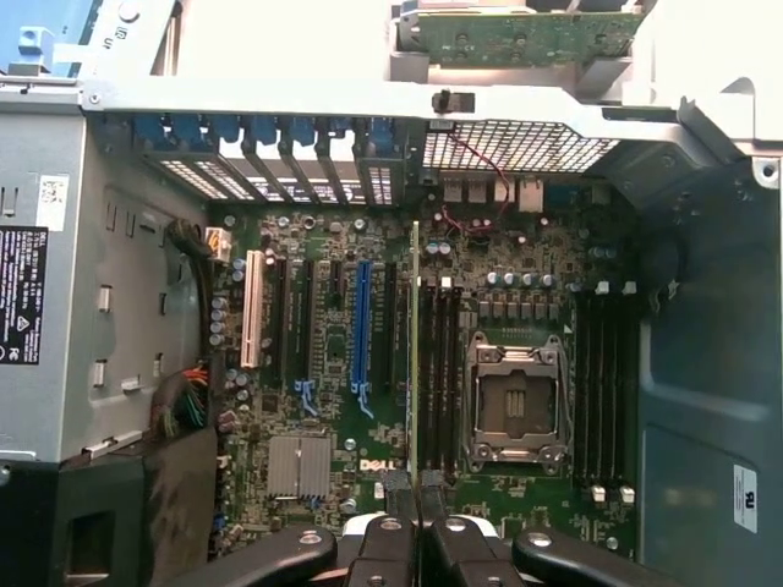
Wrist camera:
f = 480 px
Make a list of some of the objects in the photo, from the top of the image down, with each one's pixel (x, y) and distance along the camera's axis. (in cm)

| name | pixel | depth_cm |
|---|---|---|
| green circuit board | [469, 38] | 33.7 |
| green circuit board | [355, 297] | 36.3 |

